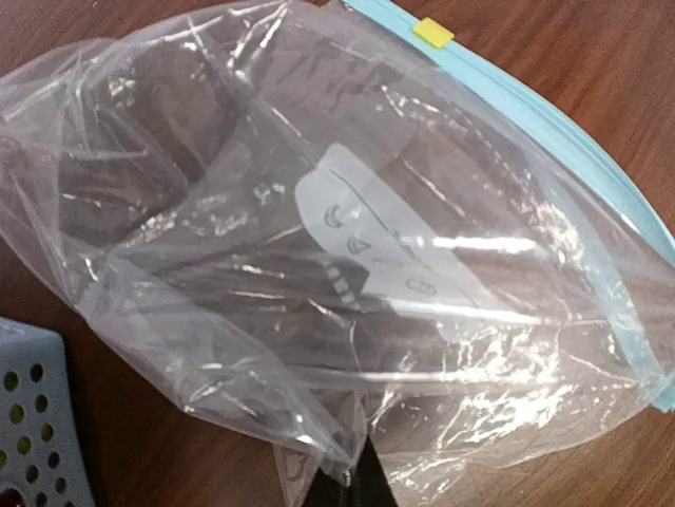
Query: What distance is there between the point at column 492, row 19 and the point at column 228, row 265, in inches? Round it.
Result: Estimated: 6 inches.
Query: Between the point at column 606, row 239 and the point at column 513, row 221, what's the distance, in inches? Round it.
Result: Somewhere around 2 inches.
Query: Camera-to-point at column 416, row 163 range, in inches? Round it.
Result: It's roughly 5 inches from the lens.
